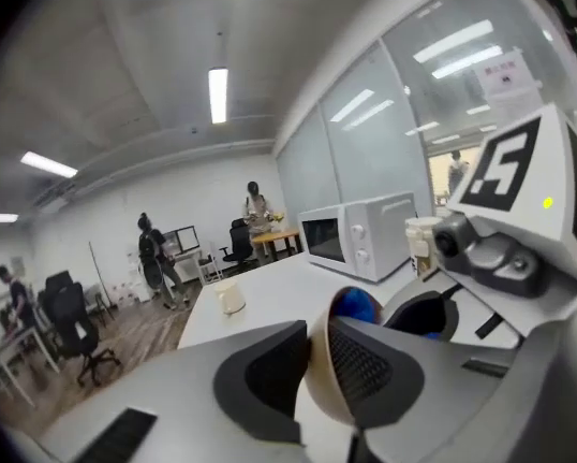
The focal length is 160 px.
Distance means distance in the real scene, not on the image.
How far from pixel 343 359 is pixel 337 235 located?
472 millimetres

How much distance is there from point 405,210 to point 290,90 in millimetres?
3039

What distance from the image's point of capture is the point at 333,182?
196.4 centimetres

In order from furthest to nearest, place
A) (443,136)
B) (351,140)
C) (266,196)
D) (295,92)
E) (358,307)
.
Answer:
(266,196) → (295,92) → (351,140) → (443,136) → (358,307)

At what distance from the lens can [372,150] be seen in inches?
50.59

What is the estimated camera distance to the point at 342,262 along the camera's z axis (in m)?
0.531

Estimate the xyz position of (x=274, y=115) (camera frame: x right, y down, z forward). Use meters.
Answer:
(-0.372, -2.517, 3.117)

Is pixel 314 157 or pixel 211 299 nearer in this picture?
pixel 211 299

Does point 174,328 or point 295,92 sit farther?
point 295,92

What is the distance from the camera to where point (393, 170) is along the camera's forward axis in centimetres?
114.3

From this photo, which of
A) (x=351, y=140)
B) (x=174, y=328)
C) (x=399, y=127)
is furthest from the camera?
(x=174, y=328)

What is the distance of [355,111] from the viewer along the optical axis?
1.314m

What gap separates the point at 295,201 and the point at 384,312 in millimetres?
3202

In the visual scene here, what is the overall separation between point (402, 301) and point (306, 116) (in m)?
2.718

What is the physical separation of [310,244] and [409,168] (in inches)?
40.43

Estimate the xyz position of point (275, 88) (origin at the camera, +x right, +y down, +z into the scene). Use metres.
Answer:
(-0.349, -2.852, 2.654)

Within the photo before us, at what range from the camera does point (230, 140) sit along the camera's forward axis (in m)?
3.301

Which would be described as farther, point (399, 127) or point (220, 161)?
point (220, 161)

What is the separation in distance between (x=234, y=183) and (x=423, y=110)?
362.2 cm

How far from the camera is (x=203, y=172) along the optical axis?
3421 mm

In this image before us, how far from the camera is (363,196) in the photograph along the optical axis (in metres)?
1.548

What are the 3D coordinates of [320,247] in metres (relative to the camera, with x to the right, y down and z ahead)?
(0.129, 0.066, 0.649)

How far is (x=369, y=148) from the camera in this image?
4.302 ft
